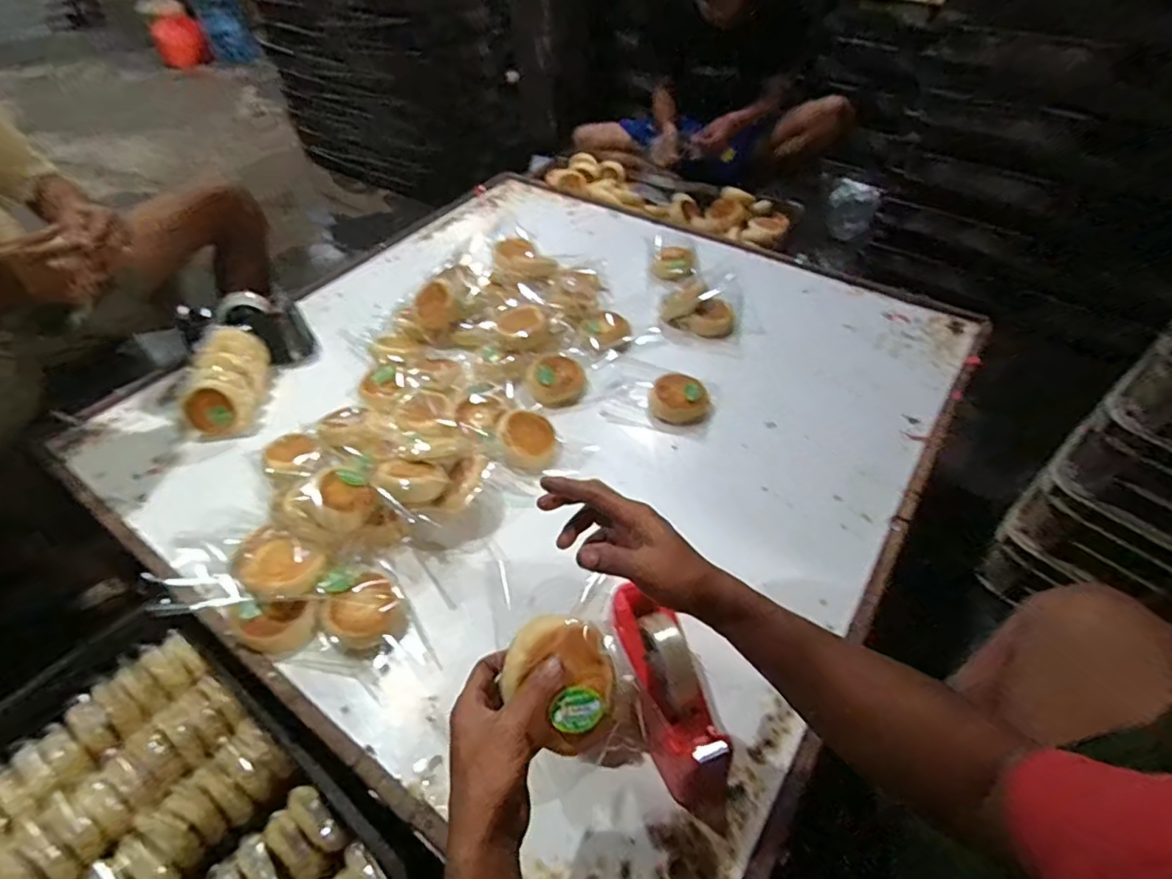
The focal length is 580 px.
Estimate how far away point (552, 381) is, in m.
0.97
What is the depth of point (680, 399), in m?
0.93
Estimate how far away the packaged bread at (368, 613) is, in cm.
70.0
